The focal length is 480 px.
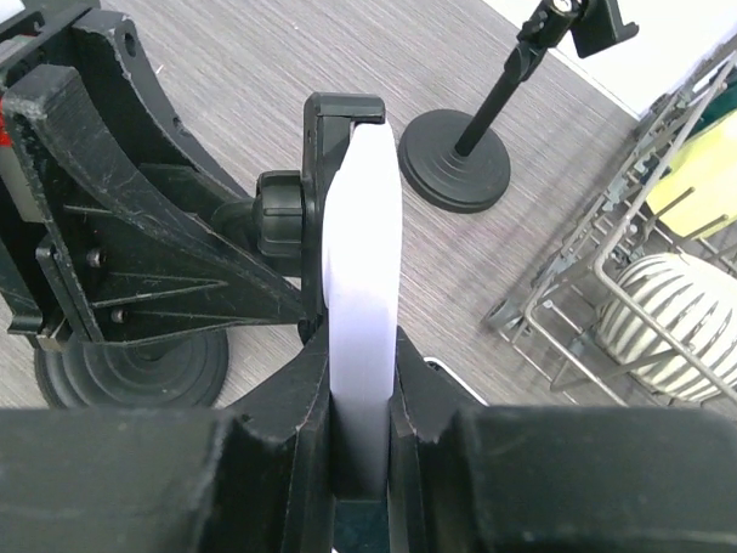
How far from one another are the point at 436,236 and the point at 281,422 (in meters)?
0.362

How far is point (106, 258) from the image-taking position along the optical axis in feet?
0.539

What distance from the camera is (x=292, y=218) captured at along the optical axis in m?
0.151

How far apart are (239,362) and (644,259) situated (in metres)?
0.294

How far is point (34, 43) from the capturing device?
0.133 metres

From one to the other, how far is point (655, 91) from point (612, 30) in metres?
0.334

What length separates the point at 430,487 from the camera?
0.050 metres

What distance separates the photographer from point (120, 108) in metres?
0.164

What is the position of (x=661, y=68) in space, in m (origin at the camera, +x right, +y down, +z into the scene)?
(0.344, -0.244, 0.553)

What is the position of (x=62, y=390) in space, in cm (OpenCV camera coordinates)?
(-17.8, 6.6, 27.4)

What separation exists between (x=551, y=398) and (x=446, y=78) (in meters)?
0.338

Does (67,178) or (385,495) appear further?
(67,178)

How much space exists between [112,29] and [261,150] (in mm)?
264

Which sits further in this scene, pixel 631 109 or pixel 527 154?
pixel 631 109

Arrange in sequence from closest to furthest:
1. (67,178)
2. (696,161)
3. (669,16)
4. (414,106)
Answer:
(67,178)
(696,161)
(414,106)
(669,16)

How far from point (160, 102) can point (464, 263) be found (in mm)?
297

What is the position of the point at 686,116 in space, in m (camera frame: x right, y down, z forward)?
(0.248, -0.125, 0.366)

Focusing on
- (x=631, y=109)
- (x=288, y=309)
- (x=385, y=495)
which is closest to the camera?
(x=385, y=495)

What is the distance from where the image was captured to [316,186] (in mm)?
147

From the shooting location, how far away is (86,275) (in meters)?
0.158

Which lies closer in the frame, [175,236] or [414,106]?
[175,236]

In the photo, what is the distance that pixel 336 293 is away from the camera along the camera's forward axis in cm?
8.7

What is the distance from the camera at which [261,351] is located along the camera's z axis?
1.131 feet
